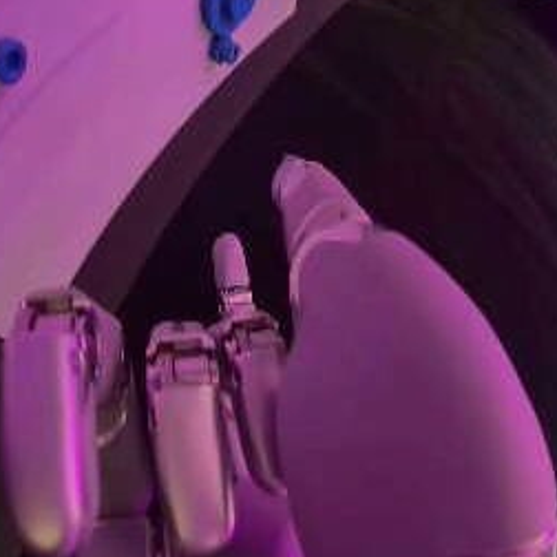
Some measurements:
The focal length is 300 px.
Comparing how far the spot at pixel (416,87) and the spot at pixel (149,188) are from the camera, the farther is the spot at pixel (416,87).
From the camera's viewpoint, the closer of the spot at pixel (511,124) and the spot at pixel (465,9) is the spot at pixel (511,124).
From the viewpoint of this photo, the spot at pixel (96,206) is 0.198 meters away.
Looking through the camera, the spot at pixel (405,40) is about 0.914 meters away.
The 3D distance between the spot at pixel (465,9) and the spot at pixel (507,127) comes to 0.661 meters.
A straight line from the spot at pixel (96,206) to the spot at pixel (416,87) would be 0.987 meters long.
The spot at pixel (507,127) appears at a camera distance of 0.888 meters.
